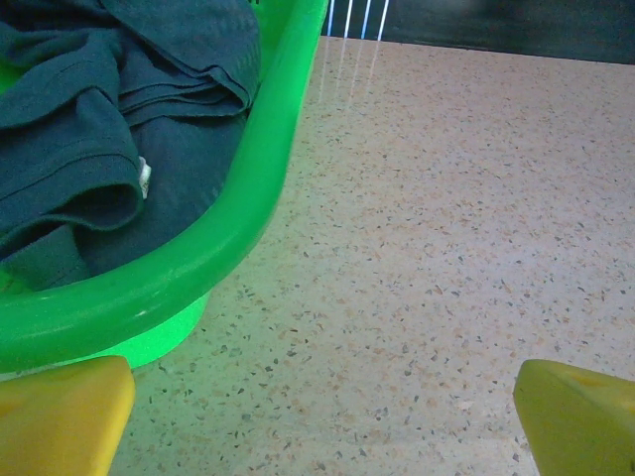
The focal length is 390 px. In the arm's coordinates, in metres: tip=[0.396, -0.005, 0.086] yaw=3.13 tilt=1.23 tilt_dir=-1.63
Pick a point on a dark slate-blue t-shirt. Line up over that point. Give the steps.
Dark slate-blue t-shirt: at (99, 119)
Where the gripper would land: (298, 458)
Gap right in the picture ≈ -0.103 m
Gap up in the picture ≈ 0.123 m
Picture right, in the arm's axes = (cos(yaw), sin(yaw)) = (cos(3.13), sin(3.13)) = (-1.000, 0.012)
Picture up, in the arm's axes = (-sin(yaw), cos(yaw)) = (-0.012, -1.000)
Move = gap right × picture right + gap up × picture up = -0.103 × (-1.000, 0.012) + 0.123 × (-0.012, -1.000) = (0.102, -0.124) m
Goal = tip + move = (0.396, -0.005) + (0.102, -0.124) = (0.498, -0.129) m
Distance to move = √(0.102² + (-0.124)²) = 0.161 m
Already lined up (within 0.02 m)? 0.161 ≥ 0.02, so no
